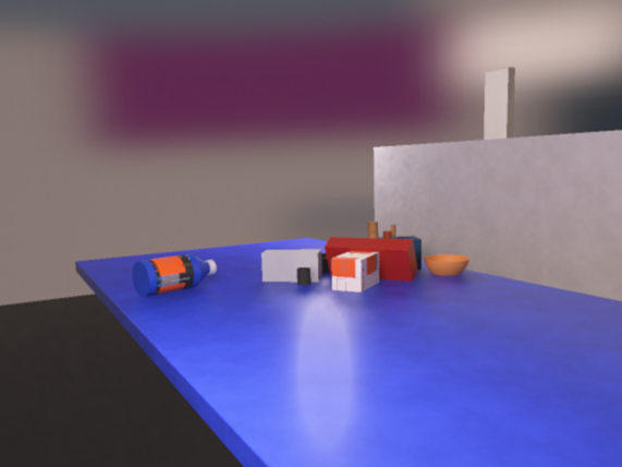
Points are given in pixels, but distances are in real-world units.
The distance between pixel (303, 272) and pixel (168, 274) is 26.1 centimetres.
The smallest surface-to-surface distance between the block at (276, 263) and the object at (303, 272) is 0.8 centimetres.
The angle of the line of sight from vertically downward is 83°.
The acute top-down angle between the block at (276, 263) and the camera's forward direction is 80°.
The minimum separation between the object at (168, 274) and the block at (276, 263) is 9.4 centimetres.
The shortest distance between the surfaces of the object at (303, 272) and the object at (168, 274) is 16.5 centimetres.
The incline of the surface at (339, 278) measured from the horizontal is 90°.
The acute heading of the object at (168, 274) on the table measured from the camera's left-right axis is 44°.
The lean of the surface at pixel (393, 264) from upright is 25°.
